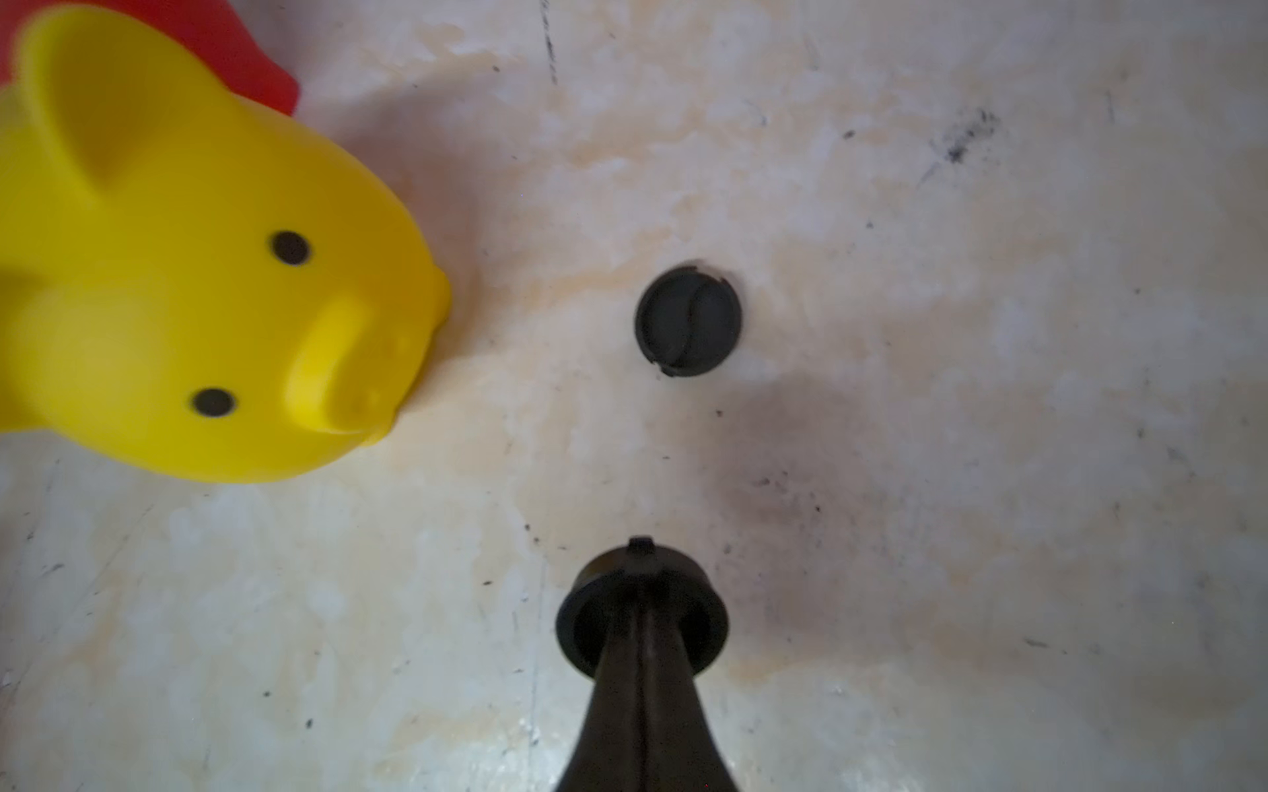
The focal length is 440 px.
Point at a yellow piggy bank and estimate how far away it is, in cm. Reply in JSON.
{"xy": [226, 290], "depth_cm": 9.5}
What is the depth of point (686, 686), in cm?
7.3
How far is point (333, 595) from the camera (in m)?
0.169
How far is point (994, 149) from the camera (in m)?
0.144
